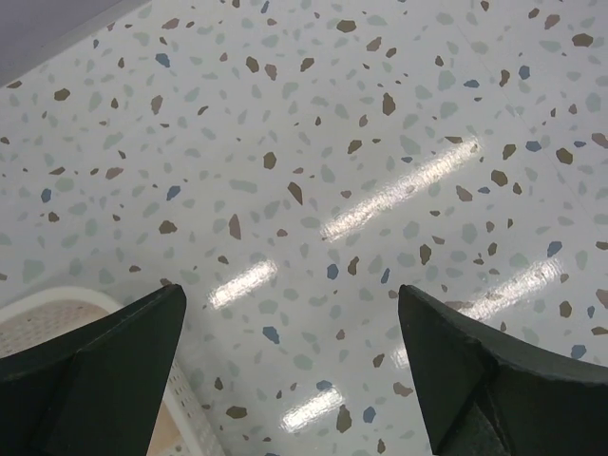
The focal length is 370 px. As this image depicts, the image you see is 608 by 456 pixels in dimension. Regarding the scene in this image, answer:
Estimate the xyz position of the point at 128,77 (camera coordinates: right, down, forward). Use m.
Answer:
(-0.206, -0.175, 0.417)

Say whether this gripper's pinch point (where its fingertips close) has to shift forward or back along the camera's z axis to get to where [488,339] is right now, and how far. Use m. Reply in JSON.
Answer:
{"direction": "back", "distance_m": 0.058}

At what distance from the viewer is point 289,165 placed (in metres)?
0.395

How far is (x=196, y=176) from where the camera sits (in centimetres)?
40.0

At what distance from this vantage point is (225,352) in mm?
378

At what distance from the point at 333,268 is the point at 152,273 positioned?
19.2 cm

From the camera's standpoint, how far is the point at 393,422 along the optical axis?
36.1 centimetres

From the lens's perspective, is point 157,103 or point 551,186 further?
point 157,103

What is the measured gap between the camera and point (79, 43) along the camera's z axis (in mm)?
425

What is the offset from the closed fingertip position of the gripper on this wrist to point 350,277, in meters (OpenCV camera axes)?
(0.049, 0.023, 0.230)

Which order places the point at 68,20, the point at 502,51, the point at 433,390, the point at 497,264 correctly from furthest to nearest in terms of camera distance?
the point at 68,20 > the point at 502,51 > the point at 497,264 > the point at 433,390

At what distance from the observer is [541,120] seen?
384mm

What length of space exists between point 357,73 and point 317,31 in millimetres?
67

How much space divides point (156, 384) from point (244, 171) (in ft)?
0.984

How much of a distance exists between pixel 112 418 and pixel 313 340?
0.293 m

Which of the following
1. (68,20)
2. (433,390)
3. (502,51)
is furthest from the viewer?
(68,20)

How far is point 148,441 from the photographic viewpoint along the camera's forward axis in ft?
0.380

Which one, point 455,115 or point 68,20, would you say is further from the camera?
point 68,20

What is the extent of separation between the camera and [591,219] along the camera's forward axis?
37.0 centimetres

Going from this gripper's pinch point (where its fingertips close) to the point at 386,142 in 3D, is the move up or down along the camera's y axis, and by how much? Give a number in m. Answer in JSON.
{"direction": "up", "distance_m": 0.117}

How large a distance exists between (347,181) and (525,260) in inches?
7.76

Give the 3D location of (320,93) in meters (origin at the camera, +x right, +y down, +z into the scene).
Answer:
(0.011, -0.149, 0.402)

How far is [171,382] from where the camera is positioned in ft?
1.036

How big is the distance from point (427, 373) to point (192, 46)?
0.430 metres

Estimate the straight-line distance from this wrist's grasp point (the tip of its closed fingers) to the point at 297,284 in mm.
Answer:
235

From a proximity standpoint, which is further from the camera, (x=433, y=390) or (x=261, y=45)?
(x=261, y=45)

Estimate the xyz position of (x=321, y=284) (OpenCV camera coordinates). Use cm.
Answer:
(1.2, 5.5, 37.9)
